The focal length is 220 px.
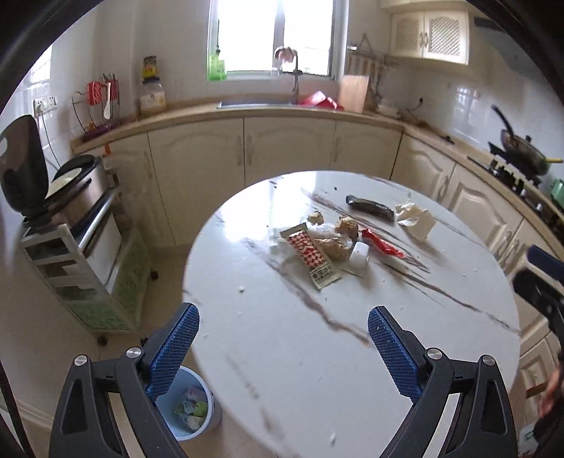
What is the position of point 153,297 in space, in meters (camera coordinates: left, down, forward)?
(0.726, 0.282, 1.054)

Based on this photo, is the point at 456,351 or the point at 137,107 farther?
the point at 137,107

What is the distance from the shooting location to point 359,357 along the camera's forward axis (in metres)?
0.20

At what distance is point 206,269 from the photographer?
0.28 meters

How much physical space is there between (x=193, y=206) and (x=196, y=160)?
26.0 cm

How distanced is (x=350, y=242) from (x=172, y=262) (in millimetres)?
1225

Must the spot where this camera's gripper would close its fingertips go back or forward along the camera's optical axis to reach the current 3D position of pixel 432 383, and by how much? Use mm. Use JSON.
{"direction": "back", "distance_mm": 79}

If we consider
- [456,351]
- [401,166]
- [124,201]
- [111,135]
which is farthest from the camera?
[401,166]

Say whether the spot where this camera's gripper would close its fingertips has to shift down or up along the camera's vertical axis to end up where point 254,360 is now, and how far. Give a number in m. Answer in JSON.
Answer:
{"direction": "down", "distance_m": 0.077}

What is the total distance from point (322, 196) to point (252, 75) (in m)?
1.35

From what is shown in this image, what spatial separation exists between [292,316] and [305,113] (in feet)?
3.16

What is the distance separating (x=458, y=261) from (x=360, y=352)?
0.28 metres

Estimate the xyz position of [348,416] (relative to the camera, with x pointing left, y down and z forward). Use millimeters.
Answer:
(-60, 157, 154)

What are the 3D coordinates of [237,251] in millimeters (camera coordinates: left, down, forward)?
(66, 6, 306)

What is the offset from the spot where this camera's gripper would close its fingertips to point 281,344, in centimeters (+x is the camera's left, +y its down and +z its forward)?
(0.2, 6.5, 8.1)

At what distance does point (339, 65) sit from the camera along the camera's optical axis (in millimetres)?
1219

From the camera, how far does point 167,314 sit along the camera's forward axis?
3.259ft

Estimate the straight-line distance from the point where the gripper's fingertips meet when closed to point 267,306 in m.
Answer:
0.12

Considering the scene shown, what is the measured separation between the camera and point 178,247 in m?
1.23

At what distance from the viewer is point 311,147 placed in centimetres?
102.2

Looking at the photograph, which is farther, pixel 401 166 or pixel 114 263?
pixel 401 166

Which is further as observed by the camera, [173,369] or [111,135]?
[111,135]

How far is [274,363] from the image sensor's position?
195 mm

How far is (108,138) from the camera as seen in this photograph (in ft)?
2.31

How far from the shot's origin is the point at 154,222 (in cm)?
108.0

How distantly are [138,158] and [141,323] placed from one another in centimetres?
82.9

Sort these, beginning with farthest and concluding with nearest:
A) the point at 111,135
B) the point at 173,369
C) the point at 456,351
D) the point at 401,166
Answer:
the point at 401,166
the point at 111,135
the point at 456,351
the point at 173,369
